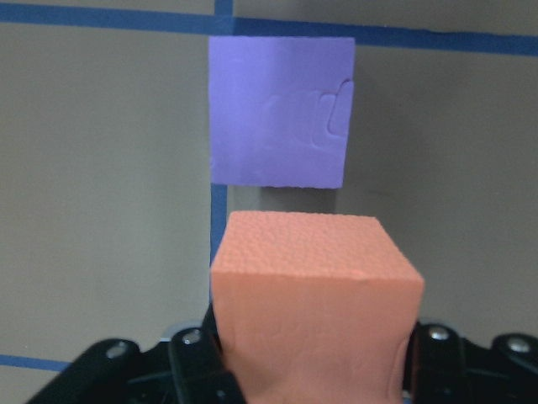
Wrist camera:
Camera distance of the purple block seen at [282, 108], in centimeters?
Approximately 16.3 cm

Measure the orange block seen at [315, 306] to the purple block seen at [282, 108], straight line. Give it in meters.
Approximately 0.088 m

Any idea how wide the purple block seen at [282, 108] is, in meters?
Approximately 0.059 m

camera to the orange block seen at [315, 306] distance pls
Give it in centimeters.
Approximately 10.6 cm

